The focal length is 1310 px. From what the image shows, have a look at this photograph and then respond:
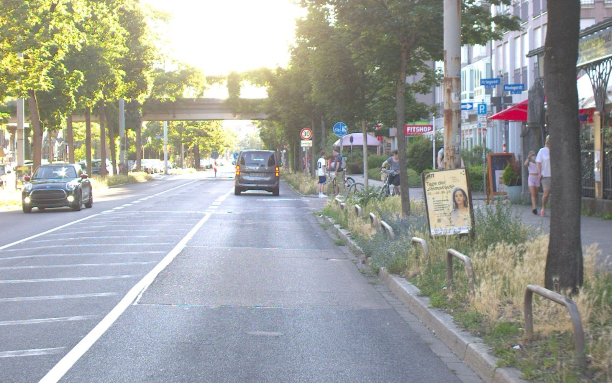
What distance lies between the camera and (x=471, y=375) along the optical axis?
9.70 metres

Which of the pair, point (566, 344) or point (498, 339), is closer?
point (566, 344)

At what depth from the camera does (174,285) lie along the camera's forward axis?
52.8 ft

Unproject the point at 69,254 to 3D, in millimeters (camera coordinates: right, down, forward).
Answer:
(-3634, 964, 20142)

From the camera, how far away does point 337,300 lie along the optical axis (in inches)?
582

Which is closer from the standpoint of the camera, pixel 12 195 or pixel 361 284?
pixel 361 284

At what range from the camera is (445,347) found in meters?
11.2

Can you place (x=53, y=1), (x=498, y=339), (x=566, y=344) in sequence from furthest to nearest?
(x=53, y=1) → (x=498, y=339) → (x=566, y=344)

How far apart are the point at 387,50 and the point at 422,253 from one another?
944 cm

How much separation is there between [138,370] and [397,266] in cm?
751

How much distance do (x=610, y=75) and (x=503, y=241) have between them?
10850 mm

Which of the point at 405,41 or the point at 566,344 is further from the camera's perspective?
the point at 405,41

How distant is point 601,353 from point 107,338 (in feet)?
14.5

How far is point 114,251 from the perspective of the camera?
2126 cm

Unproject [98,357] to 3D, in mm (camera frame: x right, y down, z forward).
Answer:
(-1601, 1267, 10102)

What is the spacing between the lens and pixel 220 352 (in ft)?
34.7

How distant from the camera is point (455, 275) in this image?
14916 millimetres

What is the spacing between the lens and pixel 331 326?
12.4m

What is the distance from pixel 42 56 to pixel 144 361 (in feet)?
127

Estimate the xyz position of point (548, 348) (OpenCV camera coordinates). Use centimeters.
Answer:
(174, 111, 944)

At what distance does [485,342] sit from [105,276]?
7633mm

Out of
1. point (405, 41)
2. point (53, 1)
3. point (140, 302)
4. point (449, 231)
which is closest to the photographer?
point (140, 302)

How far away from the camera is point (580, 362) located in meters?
8.85
